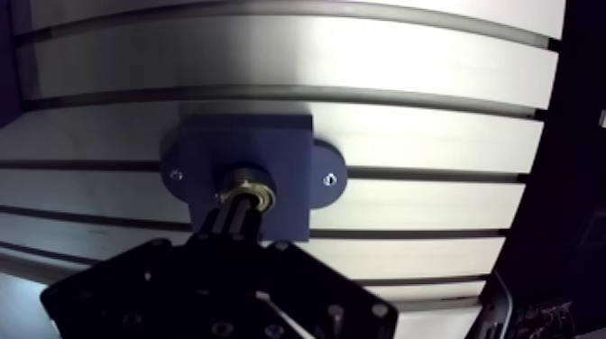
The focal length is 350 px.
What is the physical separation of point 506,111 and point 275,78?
154 millimetres

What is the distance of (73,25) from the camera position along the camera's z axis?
17.5cm

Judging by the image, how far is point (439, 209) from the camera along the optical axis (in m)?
0.23

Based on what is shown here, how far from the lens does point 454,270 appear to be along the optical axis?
260mm

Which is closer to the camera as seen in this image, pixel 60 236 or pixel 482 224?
pixel 482 224

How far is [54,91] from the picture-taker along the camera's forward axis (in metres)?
0.19

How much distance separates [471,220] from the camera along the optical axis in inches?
9.25

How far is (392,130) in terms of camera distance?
0.20 m

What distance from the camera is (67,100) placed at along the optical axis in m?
0.20

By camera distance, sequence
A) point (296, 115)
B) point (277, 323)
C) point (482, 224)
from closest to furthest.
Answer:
point (277, 323) < point (296, 115) < point (482, 224)

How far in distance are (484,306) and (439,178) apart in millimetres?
158

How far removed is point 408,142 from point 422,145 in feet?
0.03

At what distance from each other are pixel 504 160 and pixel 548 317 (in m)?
2.14

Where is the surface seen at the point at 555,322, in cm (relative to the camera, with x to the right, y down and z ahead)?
(158.7, 89.0, 157.3)

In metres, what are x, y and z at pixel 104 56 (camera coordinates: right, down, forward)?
(-0.122, -0.077, 0.181)

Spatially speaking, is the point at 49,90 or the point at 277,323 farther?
the point at 49,90

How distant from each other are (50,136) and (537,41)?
13.79 inches

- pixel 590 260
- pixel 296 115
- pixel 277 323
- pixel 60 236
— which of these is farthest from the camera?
pixel 590 260

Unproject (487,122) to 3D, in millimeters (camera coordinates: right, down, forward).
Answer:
(121, -37, 198)

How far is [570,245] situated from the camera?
1488mm

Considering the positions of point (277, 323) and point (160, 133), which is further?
point (160, 133)

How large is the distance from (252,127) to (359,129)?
0.211 feet

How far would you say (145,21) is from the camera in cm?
17.6
